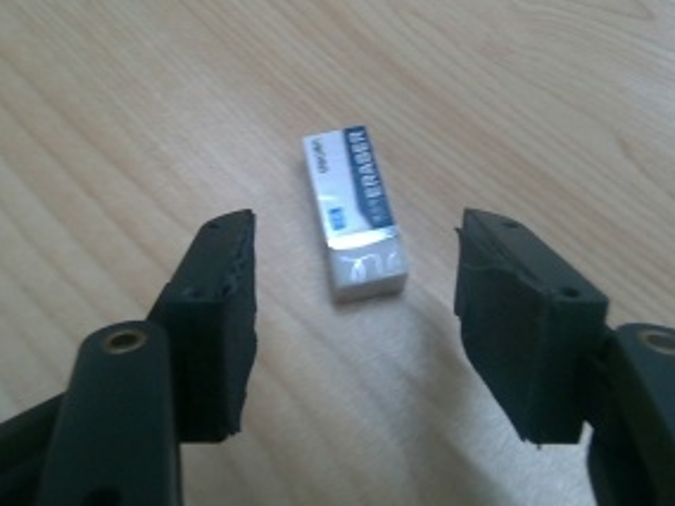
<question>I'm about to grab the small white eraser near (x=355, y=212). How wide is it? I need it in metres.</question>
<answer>0.017 m.</answer>
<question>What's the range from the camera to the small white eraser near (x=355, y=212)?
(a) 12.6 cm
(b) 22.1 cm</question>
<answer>a</answer>
